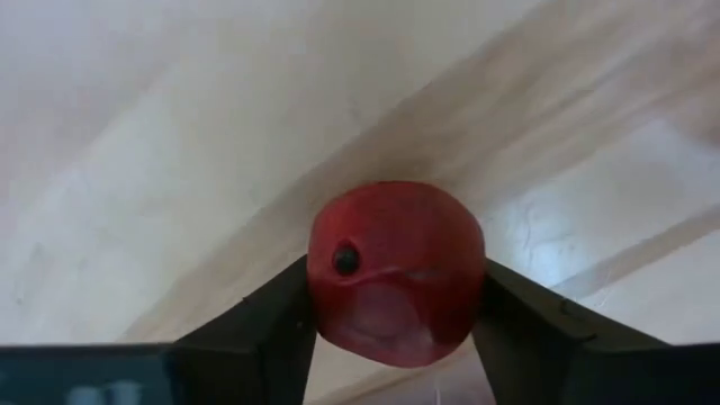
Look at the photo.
the spot at pixel (549, 387) depth (from camera) ... 6.4 cm
closer one (the spot at pixel (549, 262), the spot at pixel (259, 42)) ... the spot at pixel (259, 42)
lens-to-spot at pixel (579, 54) distance ... 9.7 cm
